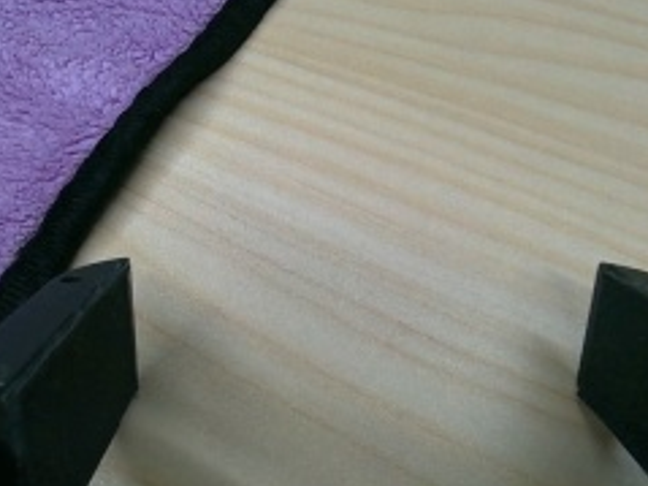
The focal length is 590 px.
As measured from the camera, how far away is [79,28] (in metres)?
0.137

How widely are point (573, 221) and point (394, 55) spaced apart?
5.7 centimetres

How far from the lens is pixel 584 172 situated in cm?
12.7

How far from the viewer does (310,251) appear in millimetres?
115

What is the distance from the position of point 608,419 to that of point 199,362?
0.223ft

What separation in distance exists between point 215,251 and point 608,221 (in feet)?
0.259

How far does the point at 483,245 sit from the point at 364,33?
0.063 m

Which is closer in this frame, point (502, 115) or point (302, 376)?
point (302, 376)

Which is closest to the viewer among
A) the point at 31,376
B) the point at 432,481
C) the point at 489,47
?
the point at 31,376

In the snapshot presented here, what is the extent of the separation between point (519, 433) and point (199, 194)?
7.5 cm

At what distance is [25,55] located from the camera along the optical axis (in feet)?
0.439

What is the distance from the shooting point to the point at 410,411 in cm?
10.0

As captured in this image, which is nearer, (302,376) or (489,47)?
(302,376)

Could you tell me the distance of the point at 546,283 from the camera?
113mm

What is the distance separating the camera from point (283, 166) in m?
0.124

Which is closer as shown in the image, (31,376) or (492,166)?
(31,376)

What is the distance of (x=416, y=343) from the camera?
0.106 meters

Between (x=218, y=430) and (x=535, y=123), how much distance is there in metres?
0.094

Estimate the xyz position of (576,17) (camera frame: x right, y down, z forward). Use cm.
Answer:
(6.3, -5.7, 15.1)

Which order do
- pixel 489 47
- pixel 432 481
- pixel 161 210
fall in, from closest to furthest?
1. pixel 432 481
2. pixel 161 210
3. pixel 489 47

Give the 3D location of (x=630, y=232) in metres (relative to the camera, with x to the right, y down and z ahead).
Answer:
(0.061, -0.002, 0.120)

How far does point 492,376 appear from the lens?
0.103 metres

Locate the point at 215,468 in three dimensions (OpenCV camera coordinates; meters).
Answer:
(-0.018, 0.036, 0.094)
